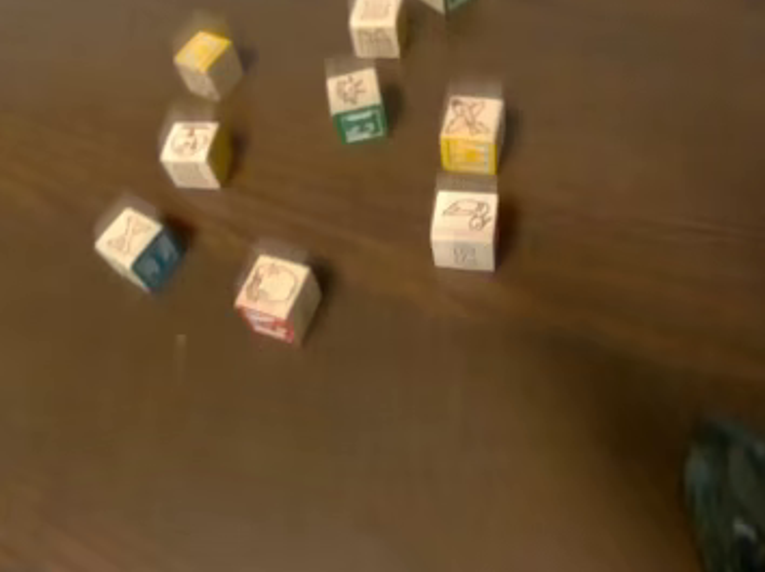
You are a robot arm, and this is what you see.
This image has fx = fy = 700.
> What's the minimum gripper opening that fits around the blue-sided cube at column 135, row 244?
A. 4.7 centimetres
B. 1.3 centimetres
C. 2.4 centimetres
A.
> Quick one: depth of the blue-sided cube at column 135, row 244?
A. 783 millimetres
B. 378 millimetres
B.
